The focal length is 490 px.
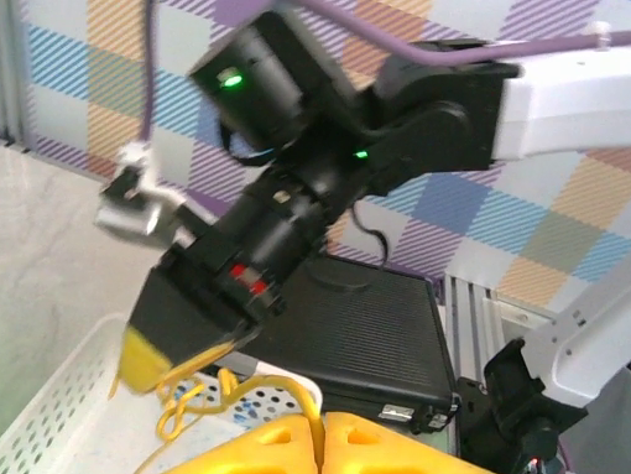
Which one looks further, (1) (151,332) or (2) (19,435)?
(2) (19,435)

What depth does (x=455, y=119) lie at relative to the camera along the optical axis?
0.863 ft

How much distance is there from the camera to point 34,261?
56.5 centimetres

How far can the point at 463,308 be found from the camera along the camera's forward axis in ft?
2.38

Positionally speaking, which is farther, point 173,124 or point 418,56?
point 173,124

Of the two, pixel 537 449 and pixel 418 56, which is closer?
pixel 418 56

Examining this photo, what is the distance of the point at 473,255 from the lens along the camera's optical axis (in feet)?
2.49

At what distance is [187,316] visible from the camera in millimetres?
266

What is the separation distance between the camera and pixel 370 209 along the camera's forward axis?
2.458 ft

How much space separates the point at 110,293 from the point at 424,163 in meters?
0.42

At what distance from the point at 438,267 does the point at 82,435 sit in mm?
556

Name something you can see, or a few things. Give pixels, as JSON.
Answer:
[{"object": "yellow strand", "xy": [230, 384]}]

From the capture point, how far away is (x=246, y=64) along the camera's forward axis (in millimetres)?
261

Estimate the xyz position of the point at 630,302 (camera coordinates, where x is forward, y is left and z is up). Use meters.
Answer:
(0.372, -0.245, -0.051)

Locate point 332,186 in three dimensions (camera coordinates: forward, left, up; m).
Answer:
(0.289, -0.010, 0.030)

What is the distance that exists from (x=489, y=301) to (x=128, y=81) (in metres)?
0.64

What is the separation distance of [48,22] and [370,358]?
2.100 feet

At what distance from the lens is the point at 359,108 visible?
0.28 m
